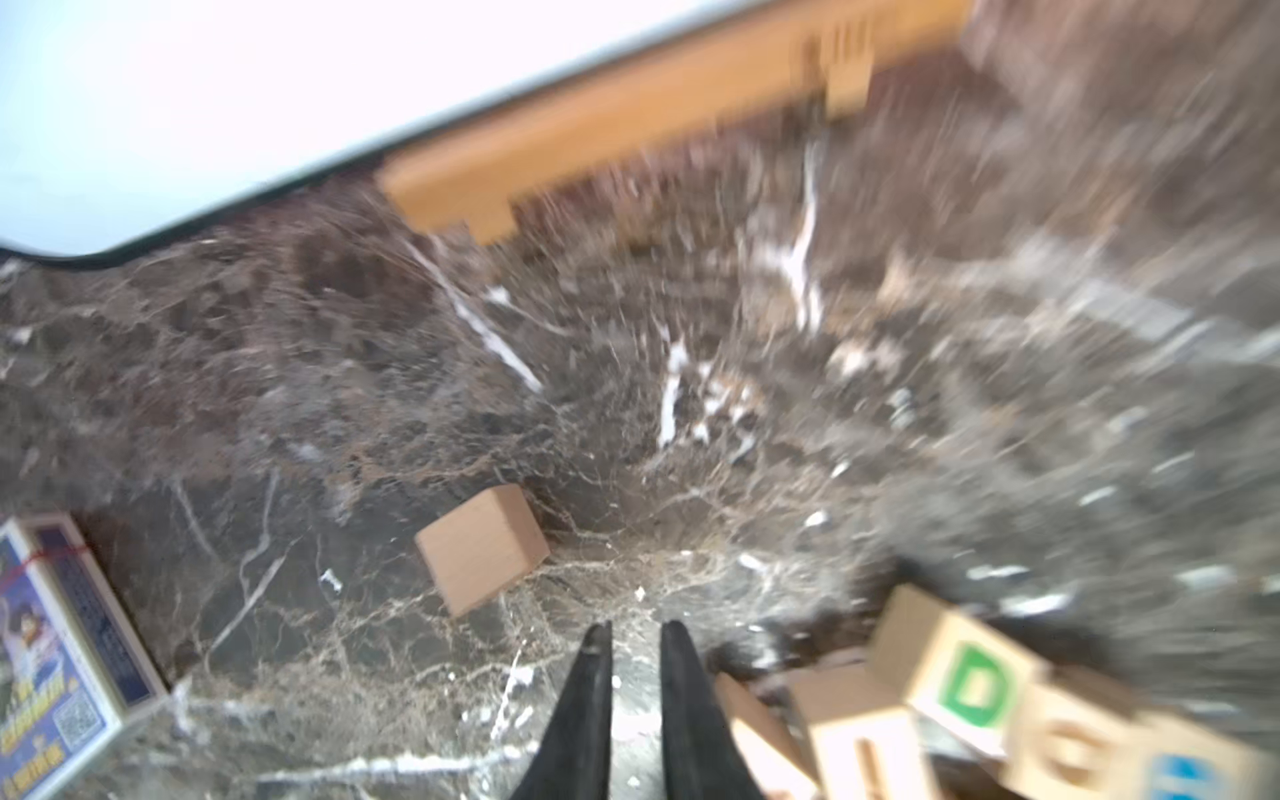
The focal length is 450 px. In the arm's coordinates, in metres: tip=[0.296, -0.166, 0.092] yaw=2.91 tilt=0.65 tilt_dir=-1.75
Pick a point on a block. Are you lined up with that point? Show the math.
Block: at (482, 545)
Spot straight below the gripper: (637, 567)
Error right in the image ≈ -0.051 m
Error up in the image ≈ 0.012 m
Image right, in the arm's axes = (cos(yaw), sin(yaw)) = (cos(2.91), sin(2.91)) = (-0.973, 0.230)
Image up, in the arm's axes = (-sin(yaw), cos(yaw)) = (-0.230, -0.973)
Move = error right * image right + error up * image up = -0.051 * (-0.973, 0.230) + 0.012 * (-0.230, -0.973) = (0.047, -0.023) m
Target = tip + move = (0.296, -0.166) + (0.047, -0.023) = (0.343, -0.189) m
Distance to move = sqrt(0.047^2 + (-0.023)^2) = 0.052 m
Lined up (within 0.02 m)? 0.052 >= 0.02, so no
